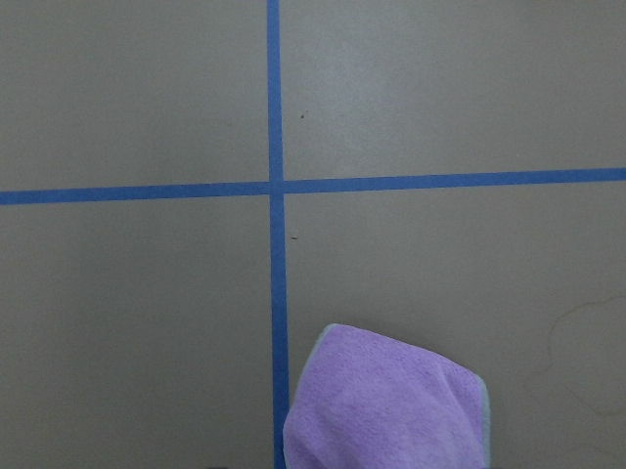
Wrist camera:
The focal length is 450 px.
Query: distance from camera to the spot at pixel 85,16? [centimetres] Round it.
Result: Estimated at 36 centimetres.
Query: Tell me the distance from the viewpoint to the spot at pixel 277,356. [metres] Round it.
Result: That's 0.29 metres.
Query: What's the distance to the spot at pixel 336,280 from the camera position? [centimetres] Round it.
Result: Approximately 30 centimetres.
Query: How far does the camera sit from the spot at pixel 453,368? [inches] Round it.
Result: That's 11 inches.
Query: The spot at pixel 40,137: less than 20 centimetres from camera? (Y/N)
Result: N
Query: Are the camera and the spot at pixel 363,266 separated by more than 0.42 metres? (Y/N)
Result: N
